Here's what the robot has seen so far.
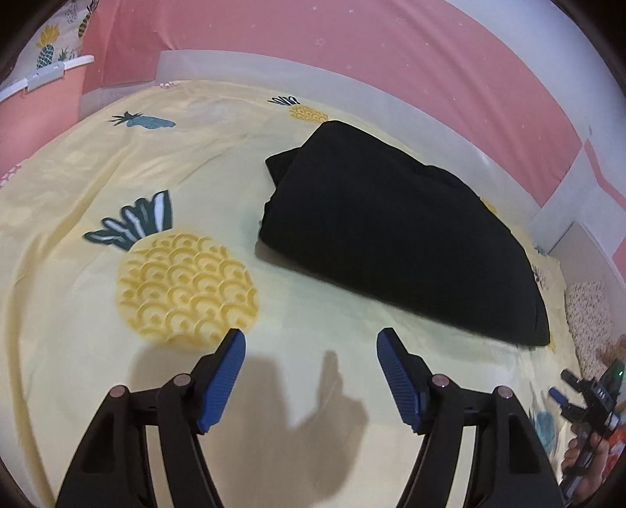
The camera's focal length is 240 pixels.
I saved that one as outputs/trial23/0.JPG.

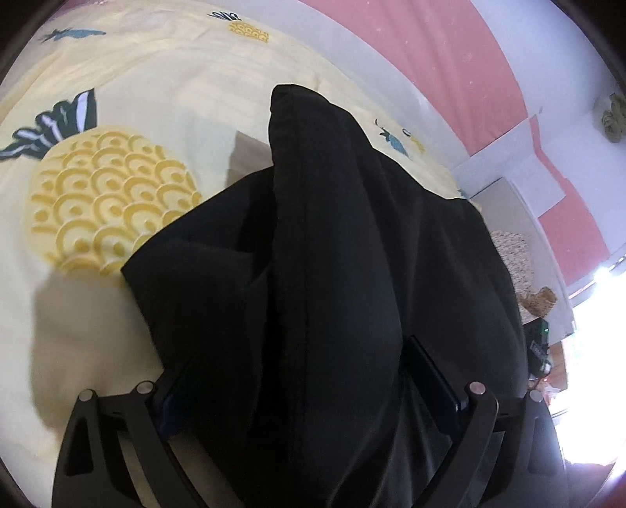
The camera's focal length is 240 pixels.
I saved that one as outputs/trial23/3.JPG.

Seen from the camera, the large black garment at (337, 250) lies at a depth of eight centimetres.
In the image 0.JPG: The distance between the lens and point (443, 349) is twenty-two centimetres.
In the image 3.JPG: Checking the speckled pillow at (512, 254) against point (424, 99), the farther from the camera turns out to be the speckled pillow at (512, 254).
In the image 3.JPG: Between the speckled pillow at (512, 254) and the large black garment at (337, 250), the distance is one hundred twenty-three centimetres.
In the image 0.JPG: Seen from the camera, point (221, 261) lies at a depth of nineteen centimetres.
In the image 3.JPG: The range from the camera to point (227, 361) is eight centimetres.
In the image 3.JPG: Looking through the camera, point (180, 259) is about nine centimetres away.
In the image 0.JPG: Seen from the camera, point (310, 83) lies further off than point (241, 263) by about thirty-eight centimetres.
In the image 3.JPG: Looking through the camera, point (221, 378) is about eight centimetres away.
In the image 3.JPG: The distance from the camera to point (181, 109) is sixteen centimetres.
